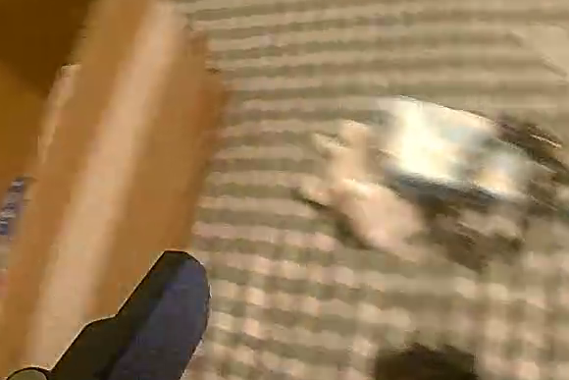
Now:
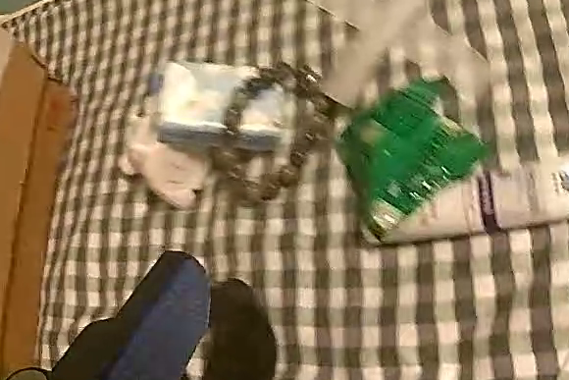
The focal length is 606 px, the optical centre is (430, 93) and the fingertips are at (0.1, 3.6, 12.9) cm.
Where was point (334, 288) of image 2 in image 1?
[560, 365]
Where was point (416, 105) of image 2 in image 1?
out of view
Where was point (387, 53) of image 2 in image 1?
out of view
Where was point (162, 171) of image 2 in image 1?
[375, 213]
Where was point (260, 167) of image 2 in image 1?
[478, 223]
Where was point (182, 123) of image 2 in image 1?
[422, 174]
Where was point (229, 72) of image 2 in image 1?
[460, 119]
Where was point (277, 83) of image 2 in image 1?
[518, 144]
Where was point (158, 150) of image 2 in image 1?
[378, 193]
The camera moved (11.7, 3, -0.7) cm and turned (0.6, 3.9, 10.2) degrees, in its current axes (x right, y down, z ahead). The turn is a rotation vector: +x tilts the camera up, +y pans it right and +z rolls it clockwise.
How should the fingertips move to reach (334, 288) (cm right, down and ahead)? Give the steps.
Match in image 1: (560, 365)
Lens distortion: too large to triangulate
Estimated depth: about 28.1 cm
Right of the camera: about -4.7 cm
Down from the camera: about 9.5 cm
Offset = (right, down, depth) - fingertips = (-4.7, 9.5, 28.1) - (0.1, 3.6, 12.9) = (-4.8, 5.9, 15.2) cm
Would closing now pinch that exact spot? no
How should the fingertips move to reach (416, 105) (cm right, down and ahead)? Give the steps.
Match in image 1: out of view, so can't triangulate
Estimated depth: about 29.4 cm
Right of the camera = (x - centre x) * depth / focal length = (416 - 430) * 29.4 / 606 = -0.7 cm
Down from the camera = (y - centre y) * depth / focal length = (105 - 93) * 29.4 / 606 = 0.6 cm
Offset = (right, down, depth) - fingertips = (-0.7, 0.6, 29.4) - (0.1, 3.6, 12.9) = (-0.8, -3.0, 16.5) cm
Would closing now pinch that exact spot? no
